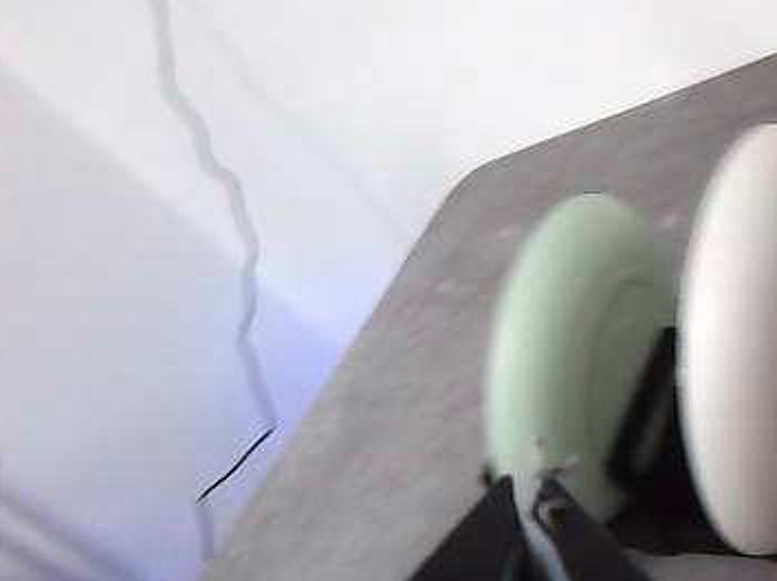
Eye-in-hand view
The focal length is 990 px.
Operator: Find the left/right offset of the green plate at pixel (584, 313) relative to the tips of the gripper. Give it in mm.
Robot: 29mm right, roughly.
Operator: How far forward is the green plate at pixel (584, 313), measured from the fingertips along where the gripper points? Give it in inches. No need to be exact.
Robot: I'd say 14in.
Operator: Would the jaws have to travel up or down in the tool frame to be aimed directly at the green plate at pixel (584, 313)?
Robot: It's down.
